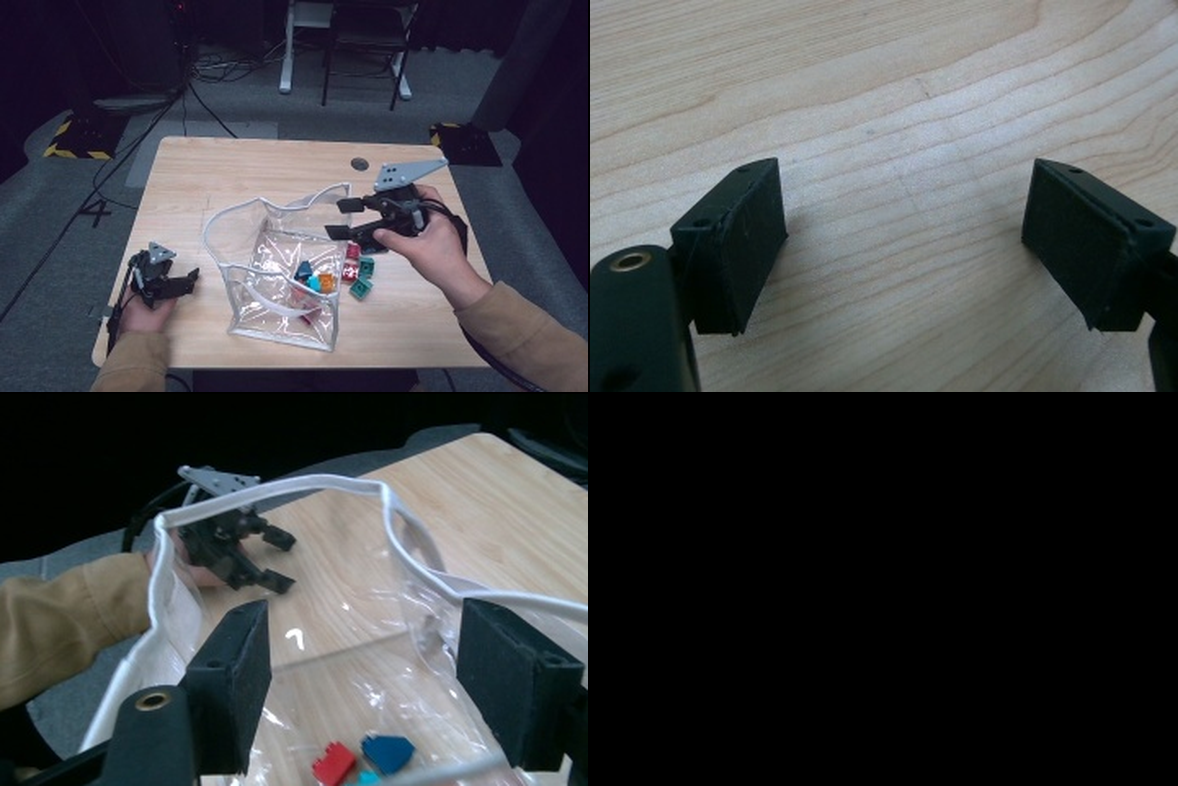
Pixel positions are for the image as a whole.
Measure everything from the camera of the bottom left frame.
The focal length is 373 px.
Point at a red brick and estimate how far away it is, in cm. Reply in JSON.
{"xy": [334, 766], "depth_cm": 29.3}
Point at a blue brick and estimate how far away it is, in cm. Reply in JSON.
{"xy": [387, 752], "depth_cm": 28.7}
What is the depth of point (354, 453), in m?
1.493
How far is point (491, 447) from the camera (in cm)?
58.3
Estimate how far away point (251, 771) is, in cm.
32.0
